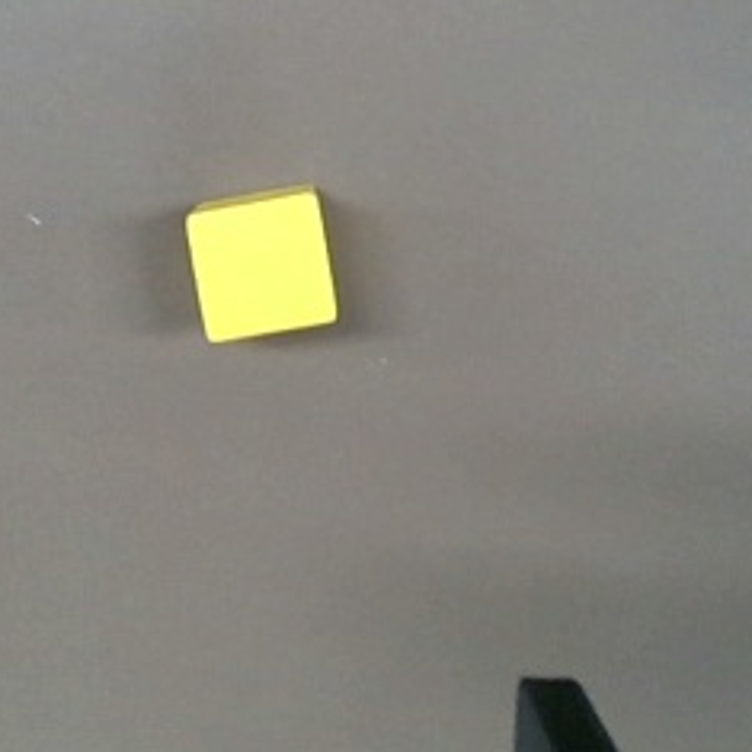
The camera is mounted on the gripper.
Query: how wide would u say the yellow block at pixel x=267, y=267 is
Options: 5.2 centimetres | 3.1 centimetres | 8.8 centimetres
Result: 5.2 centimetres
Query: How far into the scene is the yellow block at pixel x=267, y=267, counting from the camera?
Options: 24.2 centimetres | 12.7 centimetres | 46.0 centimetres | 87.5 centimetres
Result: 46.0 centimetres
